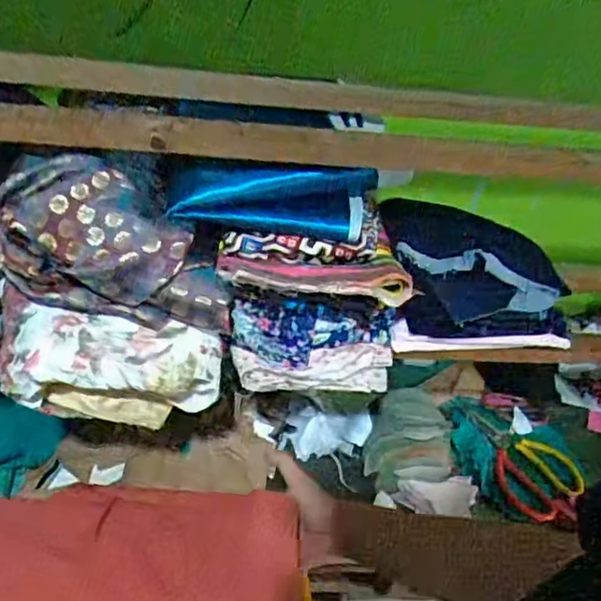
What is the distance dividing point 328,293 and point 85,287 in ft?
0.76

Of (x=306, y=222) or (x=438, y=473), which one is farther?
(x=438, y=473)

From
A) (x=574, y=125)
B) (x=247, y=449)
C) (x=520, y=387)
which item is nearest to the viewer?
(x=574, y=125)

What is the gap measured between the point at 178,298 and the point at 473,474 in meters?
0.51

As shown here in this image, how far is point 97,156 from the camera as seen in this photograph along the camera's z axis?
0.54m

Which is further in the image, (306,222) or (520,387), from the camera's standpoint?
(520,387)

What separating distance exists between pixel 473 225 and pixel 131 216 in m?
0.56

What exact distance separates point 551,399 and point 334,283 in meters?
0.59

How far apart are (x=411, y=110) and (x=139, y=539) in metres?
0.59

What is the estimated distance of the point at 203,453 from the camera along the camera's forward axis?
82.5cm

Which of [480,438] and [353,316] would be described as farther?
[480,438]

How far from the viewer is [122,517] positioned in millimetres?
631

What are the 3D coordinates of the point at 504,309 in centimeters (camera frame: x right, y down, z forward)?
(22.3, 0.9, 64.8)

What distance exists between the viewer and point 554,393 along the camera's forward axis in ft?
3.31

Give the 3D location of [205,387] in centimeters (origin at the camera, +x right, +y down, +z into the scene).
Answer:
(-9.4, 8.6, 58.9)

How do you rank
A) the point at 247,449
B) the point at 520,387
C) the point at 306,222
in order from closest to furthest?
the point at 306,222
the point at 247,449
the point at 520,387

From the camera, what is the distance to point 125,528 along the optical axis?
0.62 m

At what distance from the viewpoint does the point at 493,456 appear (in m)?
0.86

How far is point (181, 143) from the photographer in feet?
1.79

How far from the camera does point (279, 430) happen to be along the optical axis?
0.86m

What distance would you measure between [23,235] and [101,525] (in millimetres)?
317

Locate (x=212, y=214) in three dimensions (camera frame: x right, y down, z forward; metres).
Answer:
(-0.084, -0.083, 0.569)

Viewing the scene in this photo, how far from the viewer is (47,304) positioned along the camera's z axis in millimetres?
573
